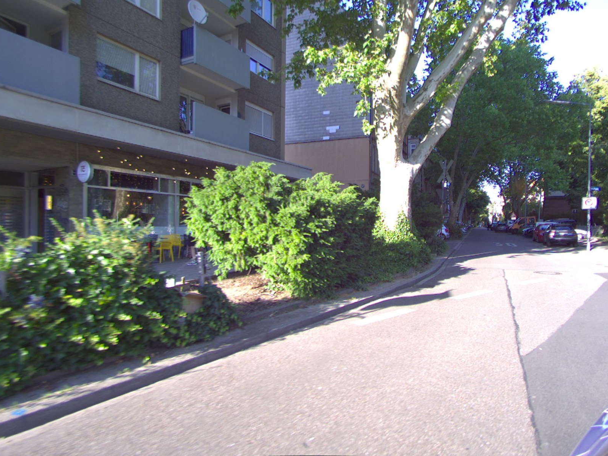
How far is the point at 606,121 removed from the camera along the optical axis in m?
25.8

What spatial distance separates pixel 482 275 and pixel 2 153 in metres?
12.7

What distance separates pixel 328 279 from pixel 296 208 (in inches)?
56.7

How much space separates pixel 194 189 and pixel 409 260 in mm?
6389

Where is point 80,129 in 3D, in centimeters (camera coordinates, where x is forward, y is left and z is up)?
(960, 561, 239)

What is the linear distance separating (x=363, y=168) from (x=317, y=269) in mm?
26089

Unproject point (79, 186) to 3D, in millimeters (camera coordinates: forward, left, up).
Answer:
(11017, 6441, 1141)

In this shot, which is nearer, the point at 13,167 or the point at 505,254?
the point at 13,167

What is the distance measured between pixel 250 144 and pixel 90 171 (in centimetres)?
737

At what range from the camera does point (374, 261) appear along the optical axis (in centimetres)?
1046

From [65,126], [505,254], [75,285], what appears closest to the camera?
[75,285]

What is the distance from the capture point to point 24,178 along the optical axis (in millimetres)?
12264

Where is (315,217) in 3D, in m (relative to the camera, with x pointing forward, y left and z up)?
(7.26, -0.22, 0.19)

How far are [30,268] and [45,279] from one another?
0.57 feet

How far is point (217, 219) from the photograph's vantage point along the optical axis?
6.74 m

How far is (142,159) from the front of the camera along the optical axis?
12.7 m

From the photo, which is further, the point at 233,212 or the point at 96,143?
the point at 96,143

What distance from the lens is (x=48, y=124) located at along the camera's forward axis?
897 centimetres

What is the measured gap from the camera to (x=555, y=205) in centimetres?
7459

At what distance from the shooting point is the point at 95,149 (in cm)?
1139

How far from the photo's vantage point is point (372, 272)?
9052 mm

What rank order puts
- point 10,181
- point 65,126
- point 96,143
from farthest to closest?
point 10,181
point 96,143
point 65,126

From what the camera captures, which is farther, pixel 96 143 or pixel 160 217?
pixel 160 217
